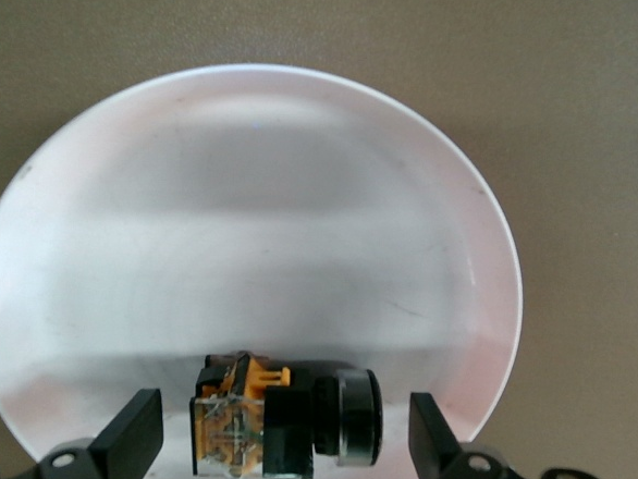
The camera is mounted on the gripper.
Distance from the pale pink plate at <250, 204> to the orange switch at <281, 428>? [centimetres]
about 7.8 centimetres
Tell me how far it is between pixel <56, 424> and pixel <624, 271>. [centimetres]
about 23.1 centimetres
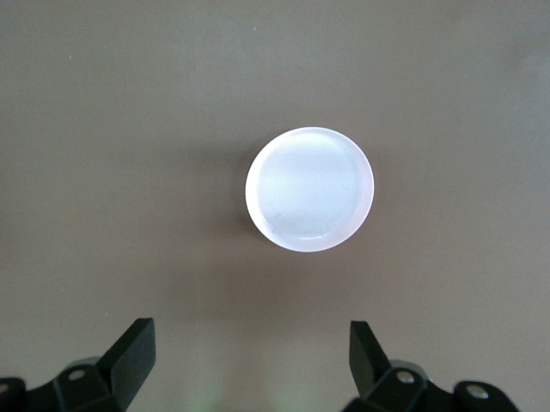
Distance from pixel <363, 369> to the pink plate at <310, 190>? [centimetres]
about 37.8 centimetres
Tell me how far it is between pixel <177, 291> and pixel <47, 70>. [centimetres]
about 36.1 centimetres
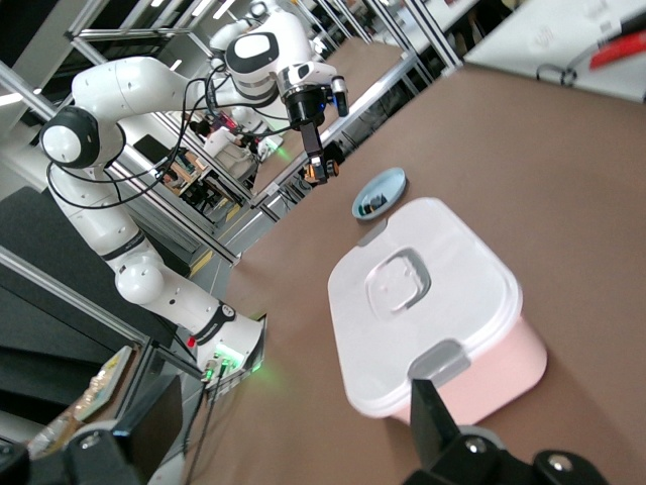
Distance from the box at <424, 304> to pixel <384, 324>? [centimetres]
about 6.2 centimetres
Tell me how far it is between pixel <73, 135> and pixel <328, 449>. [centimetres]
about 70.0 centimetres
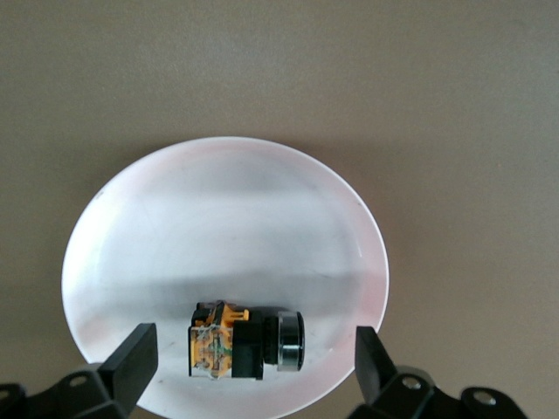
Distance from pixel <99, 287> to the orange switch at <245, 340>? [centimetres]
about 9.1 centimetres
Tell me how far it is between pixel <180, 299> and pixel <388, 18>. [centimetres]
about 20.2 centimetres
